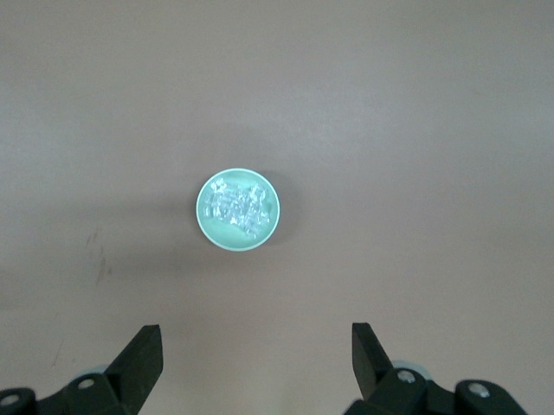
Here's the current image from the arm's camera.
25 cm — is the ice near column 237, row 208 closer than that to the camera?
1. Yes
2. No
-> 2. No
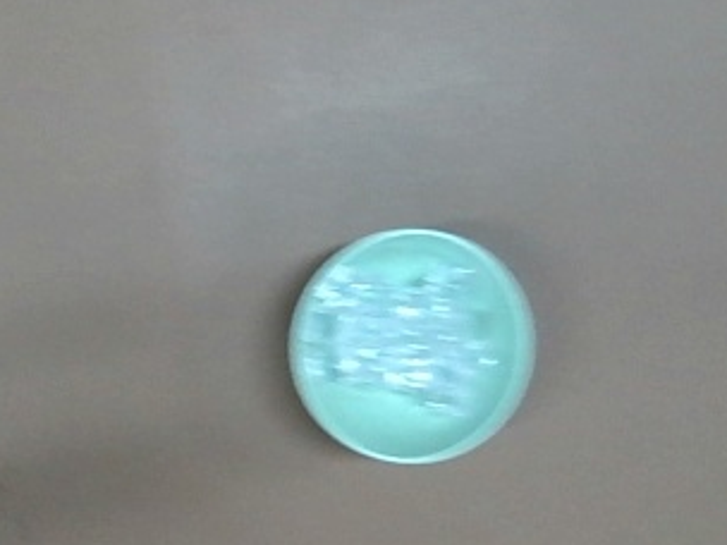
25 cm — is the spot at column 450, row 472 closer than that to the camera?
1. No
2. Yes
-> 1. No
